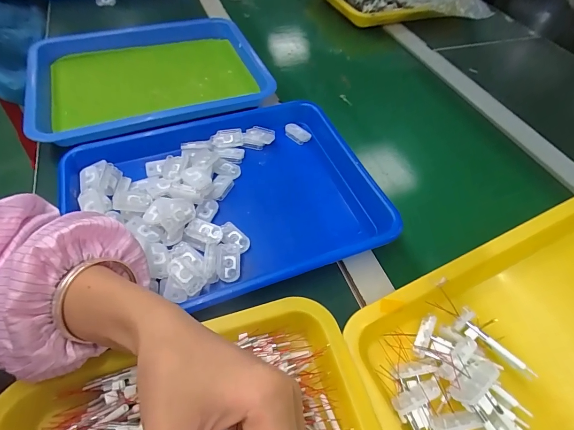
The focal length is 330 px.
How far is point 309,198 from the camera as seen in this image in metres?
0.45

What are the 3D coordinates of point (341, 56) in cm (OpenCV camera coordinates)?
(12.6, -36.9, 75.9)

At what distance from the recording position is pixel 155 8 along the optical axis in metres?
0.78

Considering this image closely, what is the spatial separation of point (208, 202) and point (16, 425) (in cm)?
23.4

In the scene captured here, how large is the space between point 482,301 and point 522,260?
65mm

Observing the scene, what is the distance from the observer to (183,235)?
13.19 inches

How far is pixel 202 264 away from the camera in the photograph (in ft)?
1.03

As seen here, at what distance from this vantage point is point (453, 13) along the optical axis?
2.196 feet

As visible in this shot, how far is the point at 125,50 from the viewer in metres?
0.56

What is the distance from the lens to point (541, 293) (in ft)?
1.03

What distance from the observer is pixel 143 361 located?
6.33 inches

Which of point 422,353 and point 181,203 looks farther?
point 181,203

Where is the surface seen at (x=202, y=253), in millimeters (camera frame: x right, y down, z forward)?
(-87, 39, 336)

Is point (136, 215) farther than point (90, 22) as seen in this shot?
No

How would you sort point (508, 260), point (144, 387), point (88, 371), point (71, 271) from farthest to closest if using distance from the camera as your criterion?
1. point (508, 260)
2. point (88, 371)
3. point (71, 271)
4. point (144, 387)

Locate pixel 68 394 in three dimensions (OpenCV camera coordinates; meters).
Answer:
(-0.163, 0.133, 0.244)

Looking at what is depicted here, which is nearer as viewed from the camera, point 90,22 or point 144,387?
point 144,387

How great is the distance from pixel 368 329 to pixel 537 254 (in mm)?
197

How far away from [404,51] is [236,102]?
17.55 inches

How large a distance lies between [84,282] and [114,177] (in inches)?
8.25

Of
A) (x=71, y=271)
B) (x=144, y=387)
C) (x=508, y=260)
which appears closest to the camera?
(x=144, y=387)

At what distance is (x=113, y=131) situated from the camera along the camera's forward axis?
1.355 ft

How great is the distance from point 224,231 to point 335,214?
167 mm
